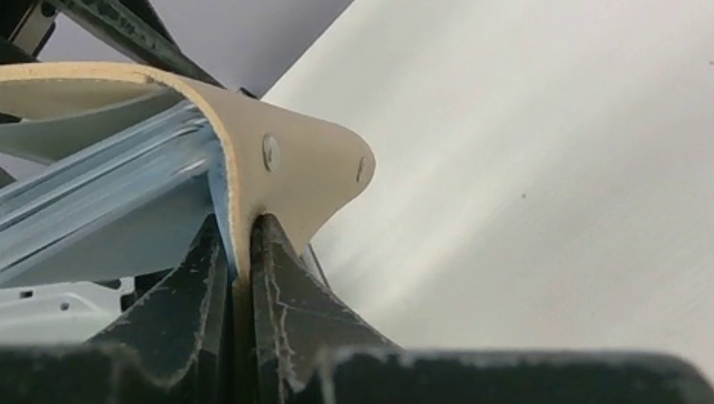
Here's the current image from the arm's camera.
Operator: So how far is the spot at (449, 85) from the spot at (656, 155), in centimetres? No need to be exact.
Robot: 17
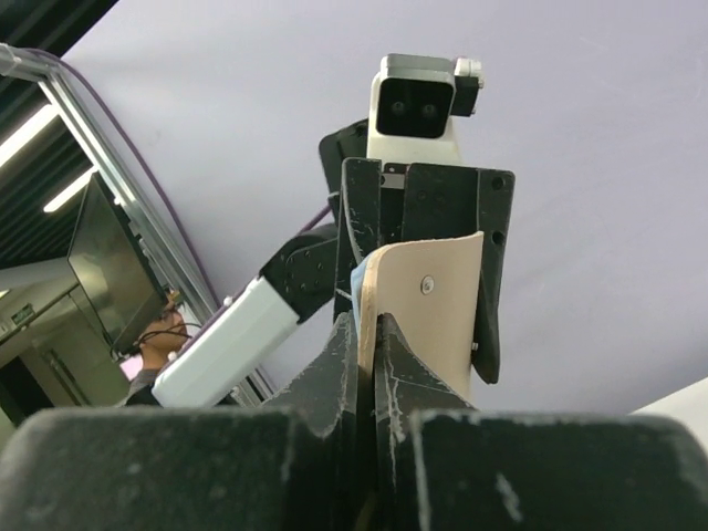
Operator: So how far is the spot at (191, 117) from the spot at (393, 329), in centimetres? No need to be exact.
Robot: 73
